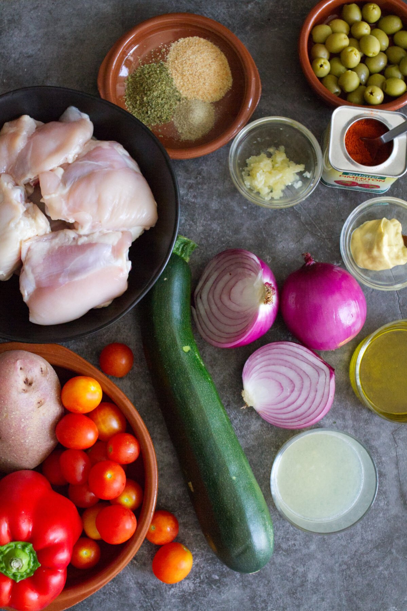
* **the halved red onion at (235, 299) width, estimated:** 7 centimetres
* **the whole red onion at (322, 305) width, estimated:** 6 centimetres
* **the terracotta spice dish at (151, 51) width, estimated:** 12 centimetres
* **the green zucchini longest visible dimension:** 27 centimetres
* **the green zucchini at (203, 426) to the halved red onion at (235, 299) dist:** 10 centimetres
* **lens-to-green zucchini distance:** 56 centimetres
